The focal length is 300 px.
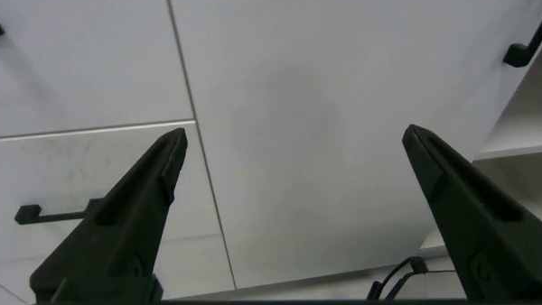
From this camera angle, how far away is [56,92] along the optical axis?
0.932 ft

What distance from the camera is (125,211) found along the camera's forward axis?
8.8cm

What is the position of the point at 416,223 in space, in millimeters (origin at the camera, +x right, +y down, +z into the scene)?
(271, 132, 541)

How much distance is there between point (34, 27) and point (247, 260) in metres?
0.45

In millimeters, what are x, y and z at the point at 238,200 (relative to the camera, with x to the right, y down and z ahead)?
(-47, 70, 425)

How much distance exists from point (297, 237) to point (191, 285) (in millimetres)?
239

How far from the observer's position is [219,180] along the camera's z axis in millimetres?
390

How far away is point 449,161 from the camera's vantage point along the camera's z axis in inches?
4.15

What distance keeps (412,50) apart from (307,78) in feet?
0.37

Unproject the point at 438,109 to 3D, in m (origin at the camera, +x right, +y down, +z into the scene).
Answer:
(0.208, -0.053, 0.362)

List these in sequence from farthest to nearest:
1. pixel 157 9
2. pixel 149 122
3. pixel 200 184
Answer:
pixel 200 184, pixel 149 122, pixel 157 9

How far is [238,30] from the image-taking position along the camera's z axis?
267mm

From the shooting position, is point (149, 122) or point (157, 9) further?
point (149, 122)

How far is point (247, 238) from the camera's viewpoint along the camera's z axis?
0.49 metres

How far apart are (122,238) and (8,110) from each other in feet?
1.02

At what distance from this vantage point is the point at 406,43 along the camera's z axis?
0.974ft

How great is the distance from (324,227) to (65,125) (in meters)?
0.40

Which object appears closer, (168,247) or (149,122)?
(149,122)

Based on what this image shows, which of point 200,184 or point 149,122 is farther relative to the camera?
point 200,184

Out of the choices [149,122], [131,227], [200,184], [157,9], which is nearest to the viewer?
[131,227]

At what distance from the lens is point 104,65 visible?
273 mm

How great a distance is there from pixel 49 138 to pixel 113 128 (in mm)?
67

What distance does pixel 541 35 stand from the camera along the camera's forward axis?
0.29m
